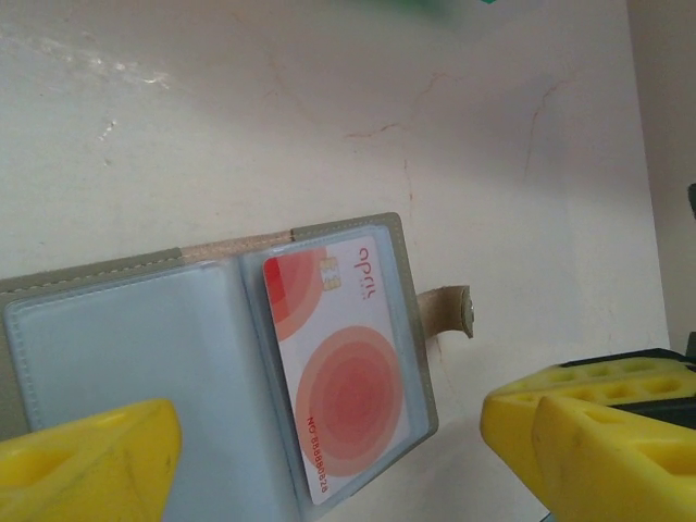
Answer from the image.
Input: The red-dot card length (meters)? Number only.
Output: 0.085
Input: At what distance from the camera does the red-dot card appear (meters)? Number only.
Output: 0.155
